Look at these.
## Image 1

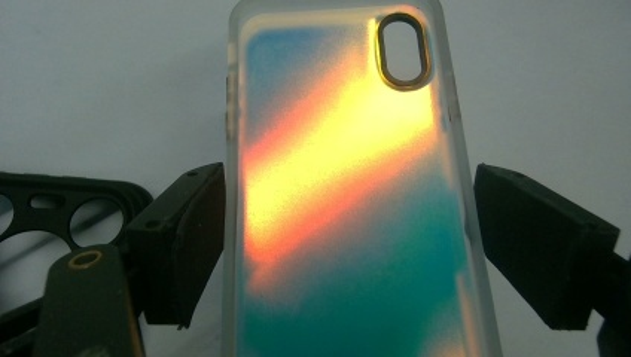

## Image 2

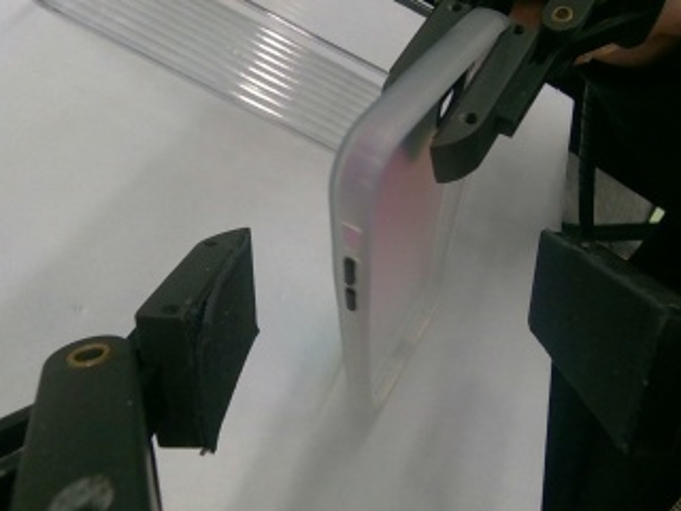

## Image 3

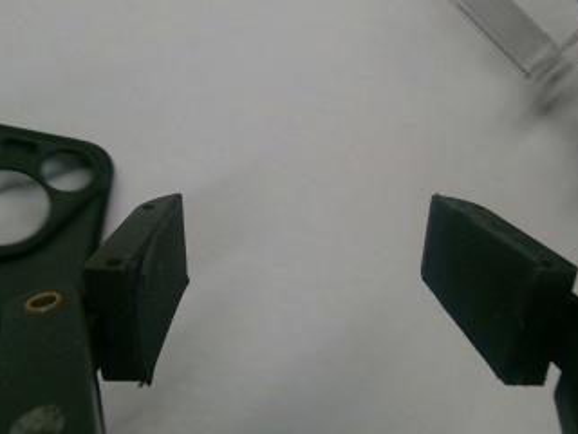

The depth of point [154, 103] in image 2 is 289 millimetres.
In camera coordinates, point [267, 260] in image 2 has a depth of 257 millimetres.
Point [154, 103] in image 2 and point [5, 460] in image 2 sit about 268 millimetres from each other.
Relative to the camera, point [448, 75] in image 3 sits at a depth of 304 millimetres.
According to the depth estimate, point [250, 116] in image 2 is 309 millimetres from the camera.
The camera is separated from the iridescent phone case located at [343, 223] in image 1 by 87 millimetres.
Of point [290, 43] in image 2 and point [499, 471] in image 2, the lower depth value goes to point [499, 471] in image 2.
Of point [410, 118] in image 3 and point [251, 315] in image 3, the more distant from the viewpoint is point [410, 118] in image 3.
